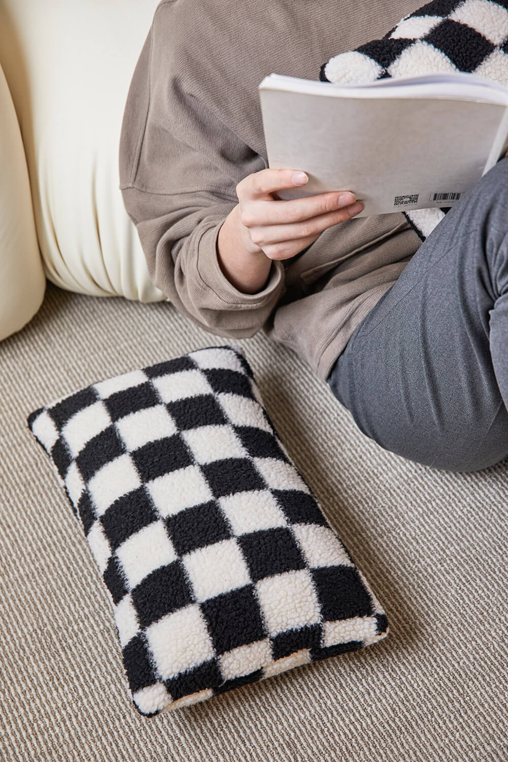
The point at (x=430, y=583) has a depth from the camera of 1.3 m.
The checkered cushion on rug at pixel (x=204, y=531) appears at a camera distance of 1.2 m.
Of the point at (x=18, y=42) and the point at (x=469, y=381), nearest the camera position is the point at (x=469, y=381).
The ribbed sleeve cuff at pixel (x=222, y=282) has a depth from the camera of 1.3 m.
